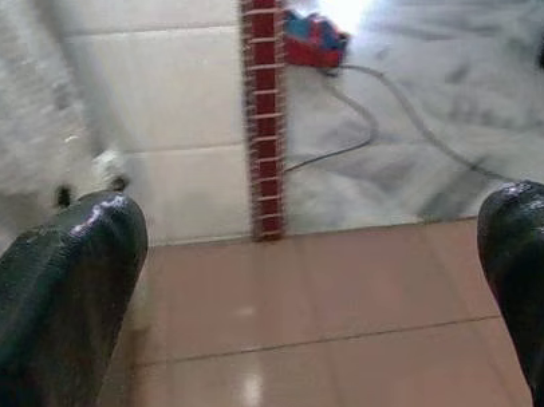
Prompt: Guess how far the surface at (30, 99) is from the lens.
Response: I'd estimate 349mm.

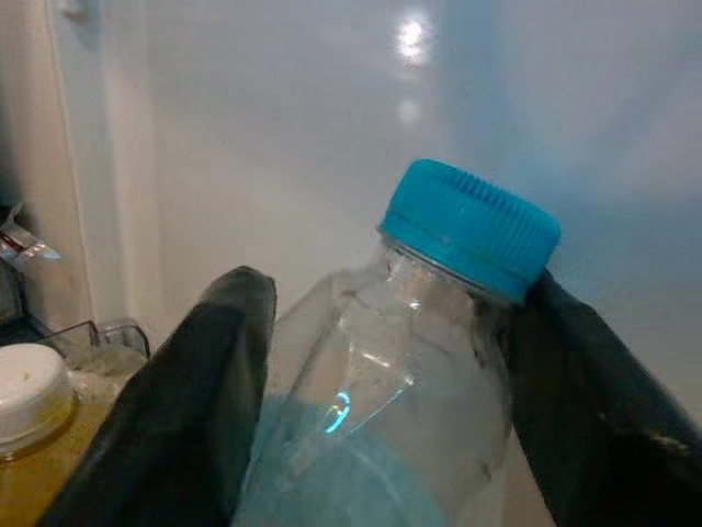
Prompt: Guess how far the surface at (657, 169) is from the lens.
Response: I'd estimate 86mm.

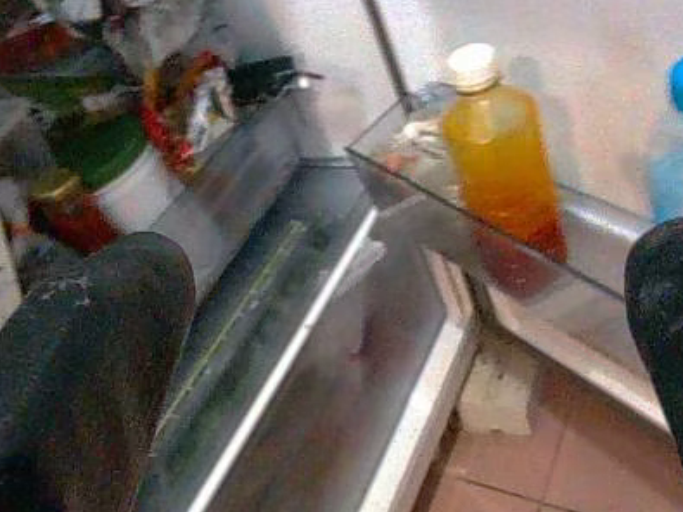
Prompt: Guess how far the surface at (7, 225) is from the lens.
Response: I'd estimate 550mm.

